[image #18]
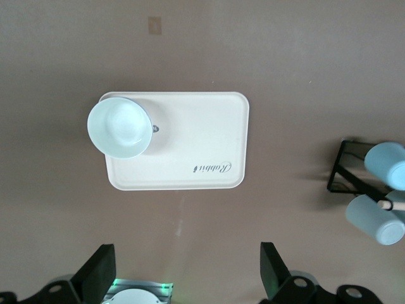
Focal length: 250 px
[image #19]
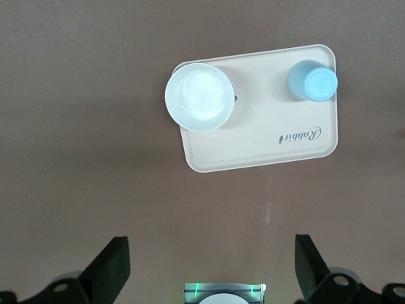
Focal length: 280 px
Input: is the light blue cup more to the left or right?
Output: right
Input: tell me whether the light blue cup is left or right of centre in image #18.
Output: right
